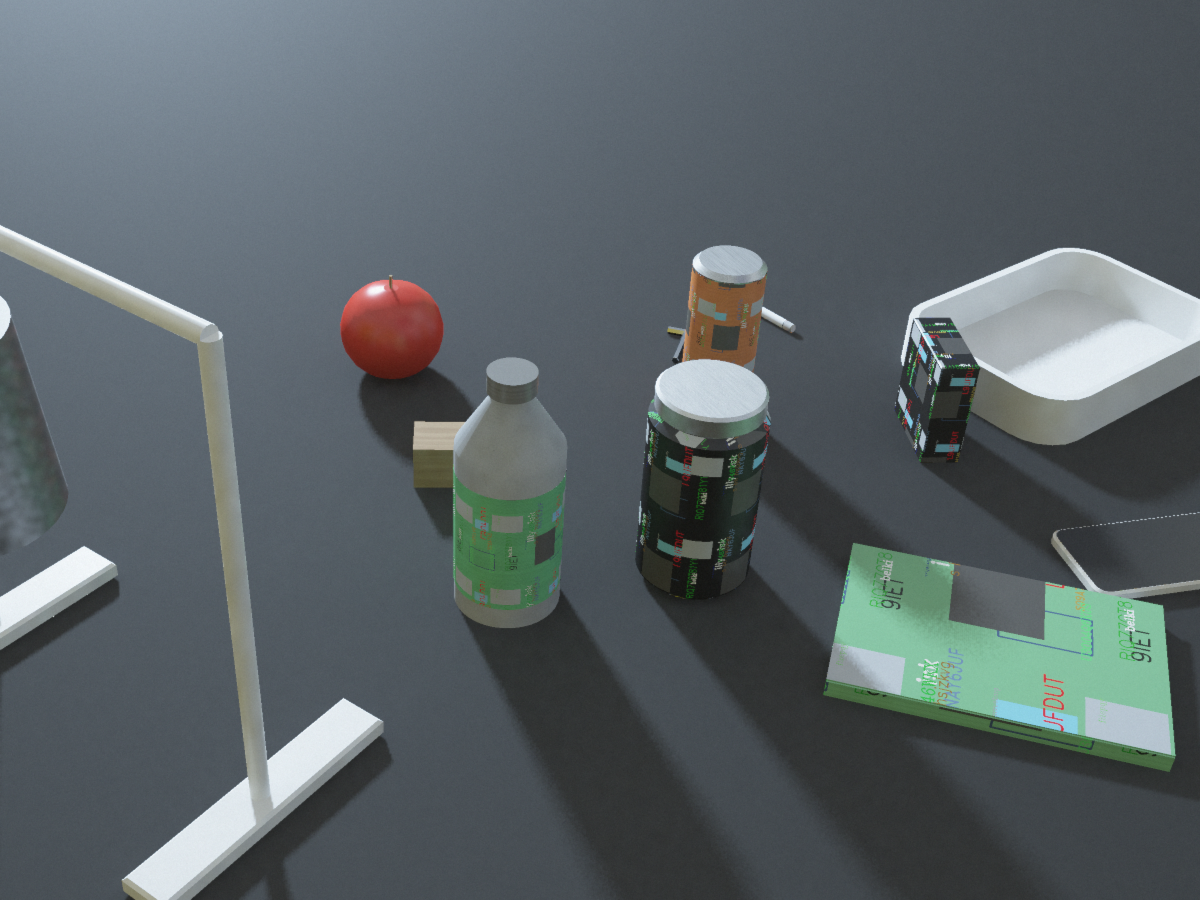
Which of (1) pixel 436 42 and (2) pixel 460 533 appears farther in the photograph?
(1) pixel 436 42

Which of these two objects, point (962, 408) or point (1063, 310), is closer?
point (962, 408)

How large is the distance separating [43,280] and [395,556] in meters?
0.476

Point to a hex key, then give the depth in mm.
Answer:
[680, 343], 1193 mm

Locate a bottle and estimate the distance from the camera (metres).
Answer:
[509, 502], 0.854 metres

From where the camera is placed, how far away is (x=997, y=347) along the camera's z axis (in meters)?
1.221

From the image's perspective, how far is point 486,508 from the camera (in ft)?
2.818

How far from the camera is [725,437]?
867mm

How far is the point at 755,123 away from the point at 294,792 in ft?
3.376

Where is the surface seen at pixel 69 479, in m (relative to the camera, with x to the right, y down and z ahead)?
(-0.364, 0.020, 1.008)

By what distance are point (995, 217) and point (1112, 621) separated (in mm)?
609

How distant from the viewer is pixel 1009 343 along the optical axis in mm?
1228

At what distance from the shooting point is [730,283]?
1.020 metres

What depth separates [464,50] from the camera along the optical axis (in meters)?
1.724

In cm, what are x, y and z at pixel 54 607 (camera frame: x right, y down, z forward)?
(-33.0, 9.5, 89.1)

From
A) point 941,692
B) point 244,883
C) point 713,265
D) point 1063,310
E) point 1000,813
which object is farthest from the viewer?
point 1063,310

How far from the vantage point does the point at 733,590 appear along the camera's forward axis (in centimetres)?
95.2

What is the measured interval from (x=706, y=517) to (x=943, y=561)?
180 mm

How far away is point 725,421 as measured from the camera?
2.823 feet
